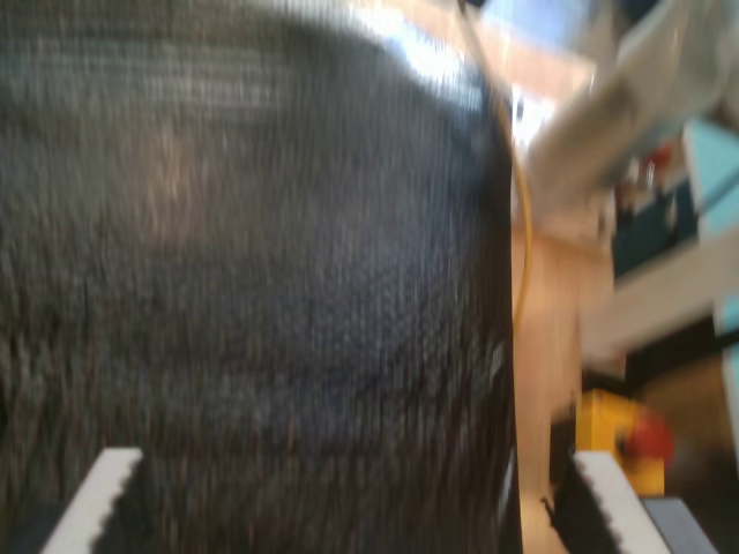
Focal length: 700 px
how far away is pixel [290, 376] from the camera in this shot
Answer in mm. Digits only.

451

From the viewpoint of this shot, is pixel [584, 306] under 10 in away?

no

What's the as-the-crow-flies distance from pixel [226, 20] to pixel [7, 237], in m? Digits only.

0.254

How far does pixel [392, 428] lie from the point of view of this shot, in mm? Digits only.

461

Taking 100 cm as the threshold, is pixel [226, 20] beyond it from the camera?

no

